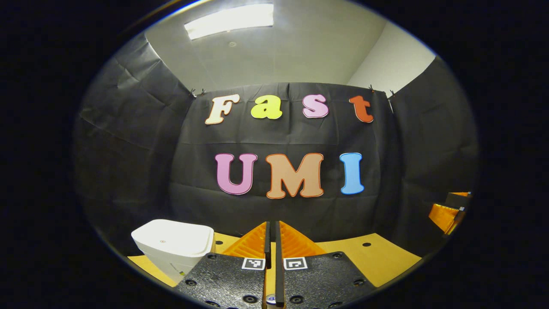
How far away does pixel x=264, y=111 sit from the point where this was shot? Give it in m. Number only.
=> 0.912
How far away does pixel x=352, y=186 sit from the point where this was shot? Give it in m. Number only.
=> 0.705
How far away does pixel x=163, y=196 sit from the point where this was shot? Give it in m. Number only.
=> 0.719
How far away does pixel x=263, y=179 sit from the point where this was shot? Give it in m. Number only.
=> 0.826
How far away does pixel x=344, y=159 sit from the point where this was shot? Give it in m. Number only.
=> 0.742
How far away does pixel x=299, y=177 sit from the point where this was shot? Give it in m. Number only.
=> 0.783
